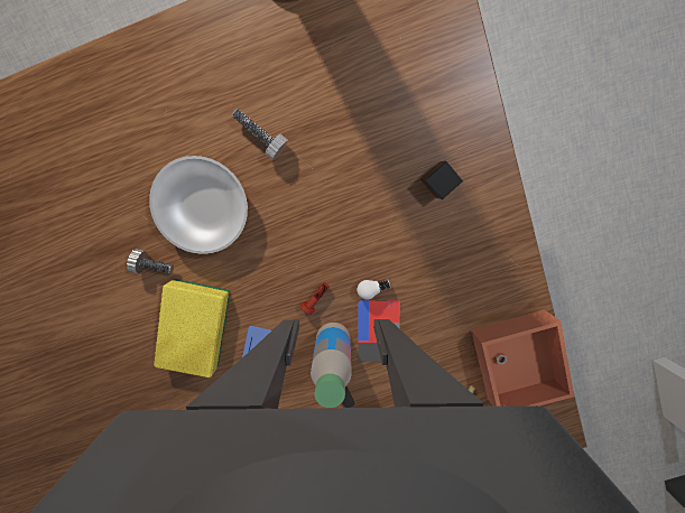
Looking at this photo, would you say the card at (366, 325) is nearer to the camera than the point at (529, 28)?
Yes.
does the bowl at (198, 204) sit further than 0.3 m away from the lens
Yes.
is the point at (64, 30) nearer to camera compared to the block at (441, 179)
No.
Find the depth of the bulb at (371, 288). Report lengths in m.
~0.430 m.
Estimate depth: the bottle at (331, 364). Report lengths in m.
~0.370 m.
What distance separates the bolt at (314, 299) from the camera? Report lengths in m.
~0.442 m.
What's the camera depth reading for the sponge at (191, 327)? Report lengths in m.
~0.436 m.
how much deeper in the frame is the point at (667, 455) than the point at (465, 290)
Report lengths in m.
~1.040 m.
